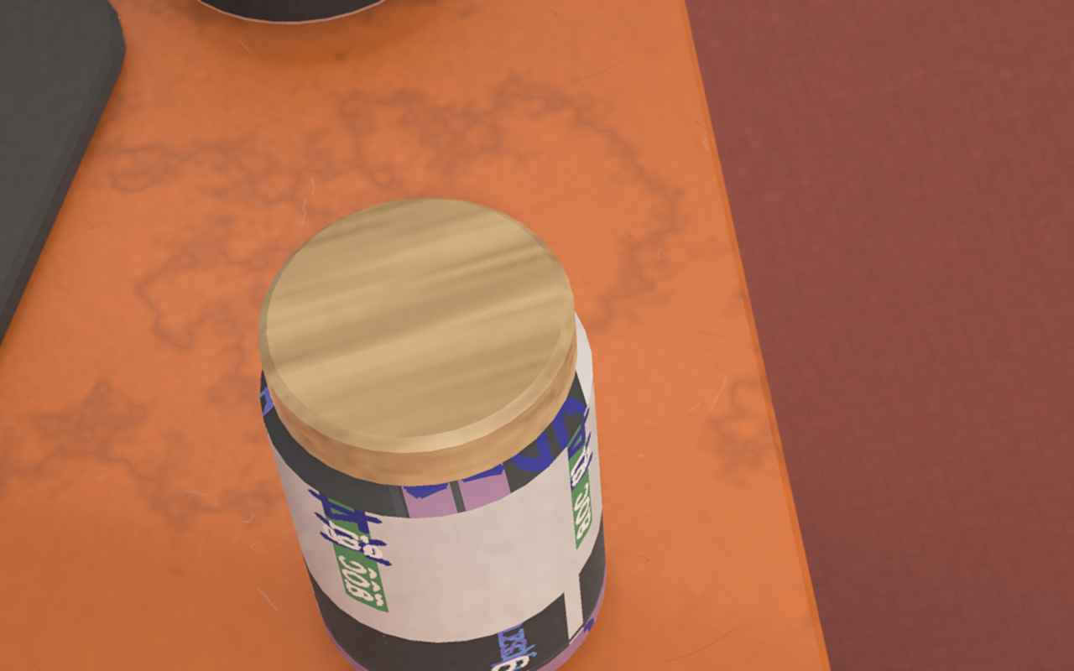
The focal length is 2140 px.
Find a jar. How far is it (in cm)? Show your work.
Position in the image: (437, 438)
Opposite edges: (272, 449), (596, 426)
Apparent size = √((596 − 272)² + (449 − 426)²) = 325 px
Actual size ≈ 6.2 cm
Depth = focal length × actual size / apparent size = 2140 × 6.2 / 325 = 40.8 cm
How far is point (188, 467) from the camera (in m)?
0.50
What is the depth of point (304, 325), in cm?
39.5
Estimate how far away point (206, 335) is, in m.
0.52
